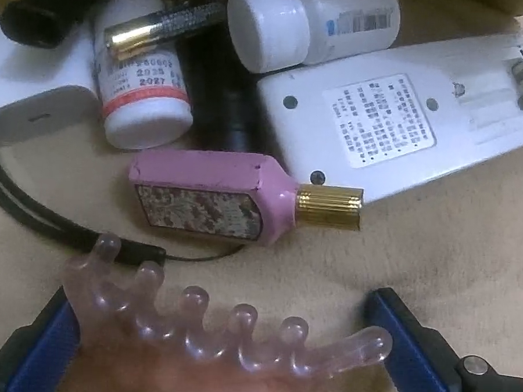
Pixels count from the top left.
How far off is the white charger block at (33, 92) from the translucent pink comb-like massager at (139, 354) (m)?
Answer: 0.086m
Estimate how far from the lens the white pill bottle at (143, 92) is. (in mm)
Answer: 97mm
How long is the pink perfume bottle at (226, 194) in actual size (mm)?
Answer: 61mm
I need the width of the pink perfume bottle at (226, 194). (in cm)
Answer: 2.3cm
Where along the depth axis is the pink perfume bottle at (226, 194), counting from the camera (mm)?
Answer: 89mm
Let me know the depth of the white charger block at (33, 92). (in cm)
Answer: 9.6cm
